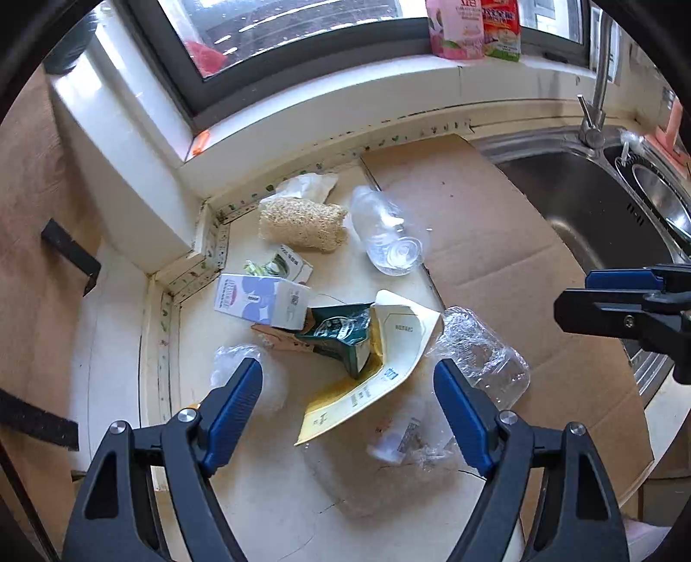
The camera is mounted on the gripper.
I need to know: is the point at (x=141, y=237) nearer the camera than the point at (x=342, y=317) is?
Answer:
no
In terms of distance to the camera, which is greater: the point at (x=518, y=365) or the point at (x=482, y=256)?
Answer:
the point at (x=482, y=256)
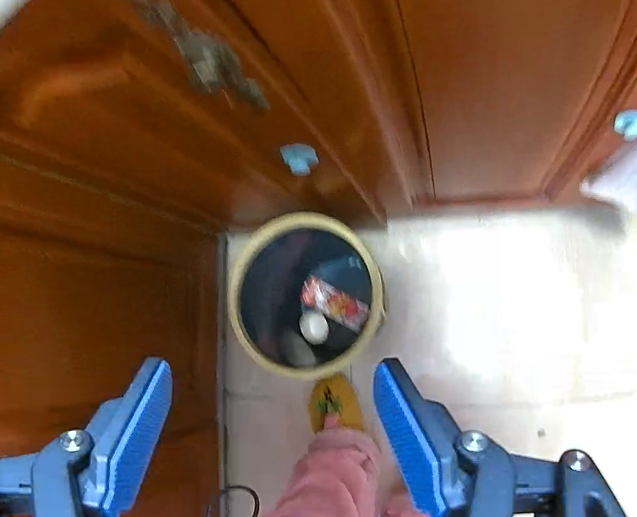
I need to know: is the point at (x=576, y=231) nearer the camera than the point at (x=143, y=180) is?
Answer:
no
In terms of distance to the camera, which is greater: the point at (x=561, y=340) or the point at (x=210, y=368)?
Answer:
the point at (x=210, y=368)
